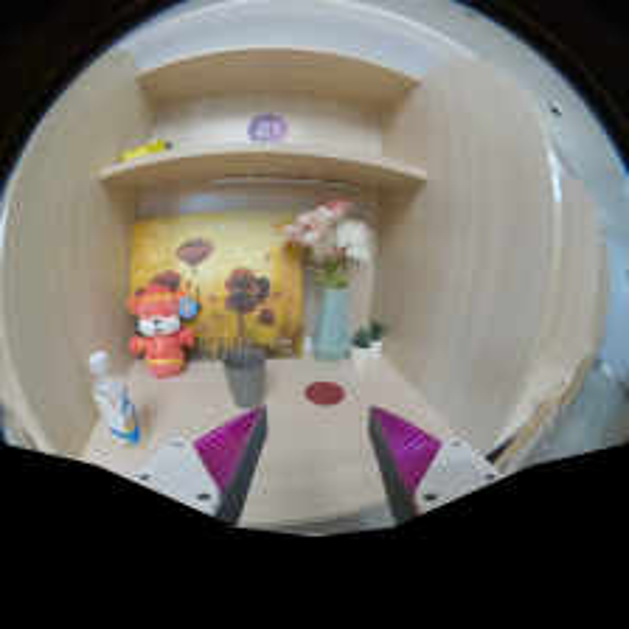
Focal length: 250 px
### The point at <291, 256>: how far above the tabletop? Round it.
28 centimeters

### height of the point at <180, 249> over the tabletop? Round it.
30 centimeters

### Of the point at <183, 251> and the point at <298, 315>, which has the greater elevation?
the point at <183, 251>

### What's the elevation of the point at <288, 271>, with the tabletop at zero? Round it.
24 centimeters

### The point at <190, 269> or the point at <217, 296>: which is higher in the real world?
the point at <190, 269>

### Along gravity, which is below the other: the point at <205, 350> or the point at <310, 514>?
the point at <310, 514>

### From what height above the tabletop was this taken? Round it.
34 centimeters

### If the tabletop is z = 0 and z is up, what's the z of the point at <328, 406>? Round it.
0 centimeters

